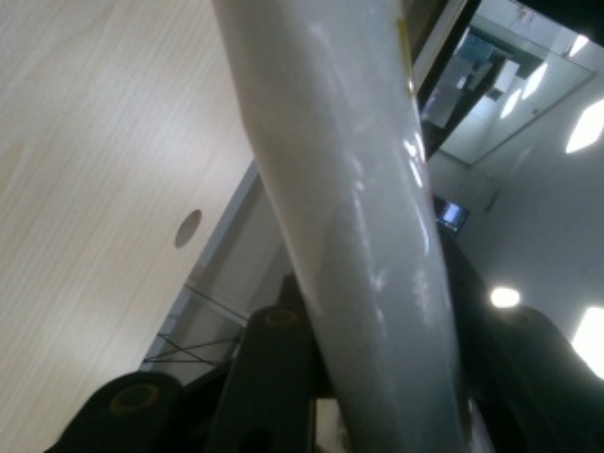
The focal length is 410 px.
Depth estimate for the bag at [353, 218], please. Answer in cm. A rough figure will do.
6 cm.
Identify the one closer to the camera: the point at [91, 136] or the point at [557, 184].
The point at [91, 136].
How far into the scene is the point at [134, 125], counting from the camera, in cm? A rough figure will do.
29 cm.
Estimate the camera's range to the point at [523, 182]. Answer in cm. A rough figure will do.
360 cm.
